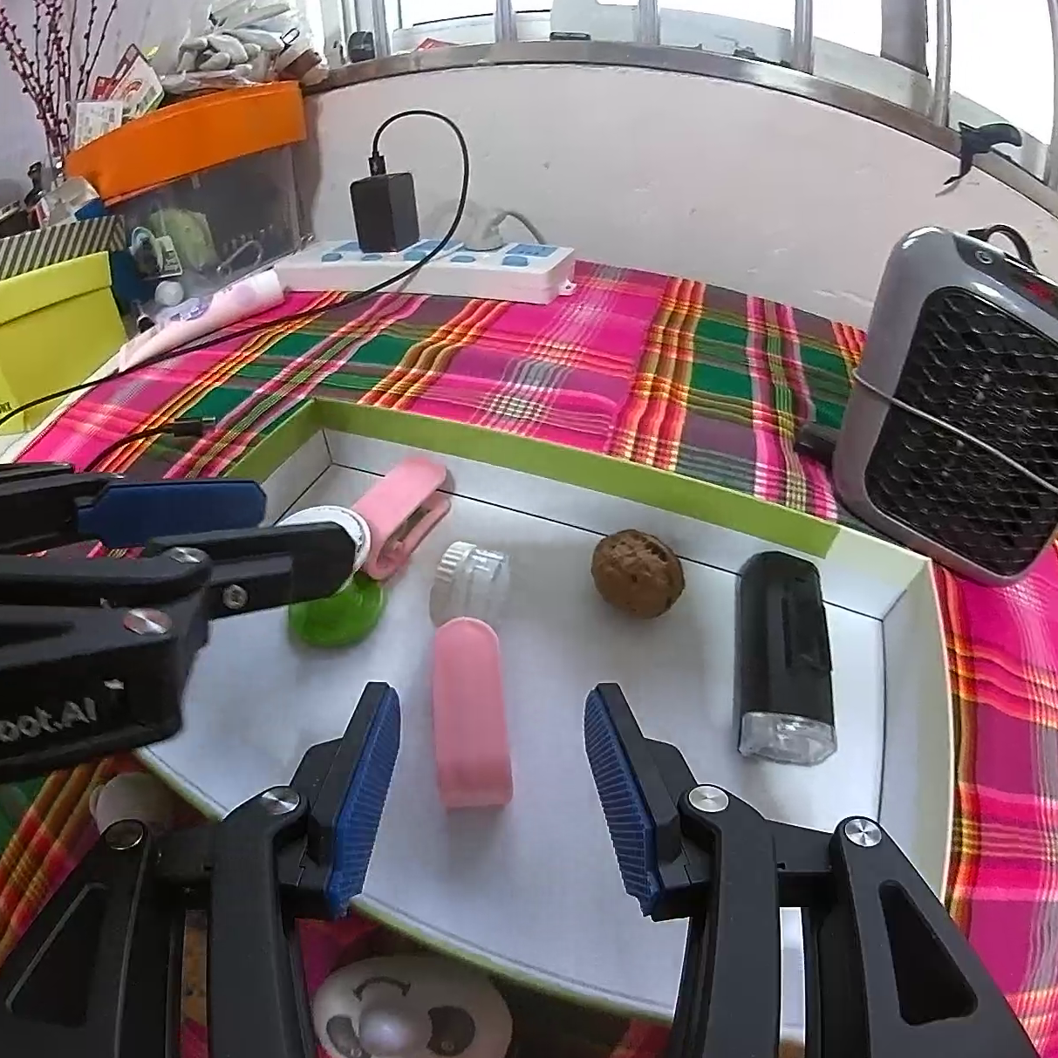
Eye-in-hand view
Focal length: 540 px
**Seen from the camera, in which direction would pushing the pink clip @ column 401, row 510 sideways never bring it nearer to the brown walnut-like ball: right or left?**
left

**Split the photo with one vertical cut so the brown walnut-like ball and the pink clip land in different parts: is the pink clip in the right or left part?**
left

